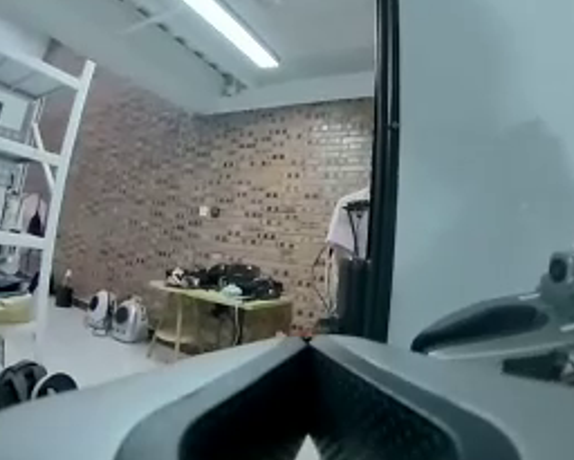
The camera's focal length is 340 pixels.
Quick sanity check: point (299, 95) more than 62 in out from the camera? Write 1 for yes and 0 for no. 1
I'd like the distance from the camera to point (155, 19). Approx. 207.0 cm
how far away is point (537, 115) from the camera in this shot Approx. 29.7 cm
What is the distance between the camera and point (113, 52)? Approx. 225.7 cm
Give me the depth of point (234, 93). Approx. 314.4 cm
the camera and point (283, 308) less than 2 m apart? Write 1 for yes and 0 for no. 0
